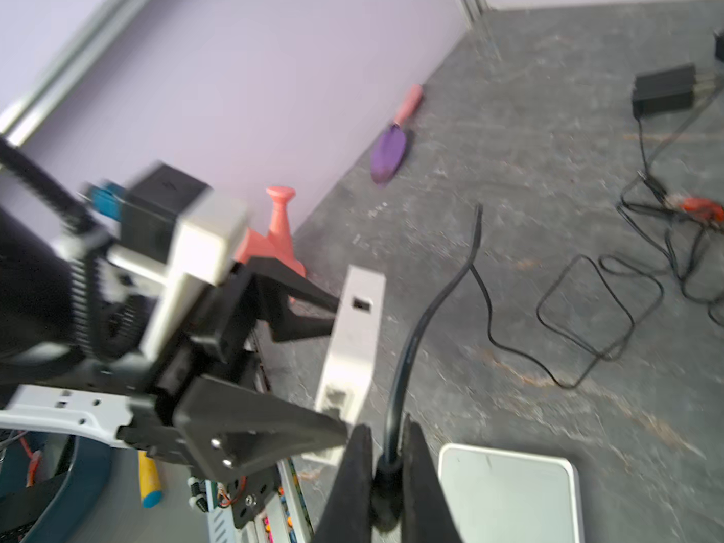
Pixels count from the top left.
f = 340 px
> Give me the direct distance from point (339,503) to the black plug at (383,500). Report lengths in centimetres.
1.0 centimeters.
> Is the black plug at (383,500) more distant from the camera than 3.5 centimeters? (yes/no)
Yes.
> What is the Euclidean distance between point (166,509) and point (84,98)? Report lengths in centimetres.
55.6 centimeters.
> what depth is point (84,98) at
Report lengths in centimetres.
49.7 centimeters.
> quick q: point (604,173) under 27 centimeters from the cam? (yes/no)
No.
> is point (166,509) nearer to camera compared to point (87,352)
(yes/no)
No.
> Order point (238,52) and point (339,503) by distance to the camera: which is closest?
Point (339,503).
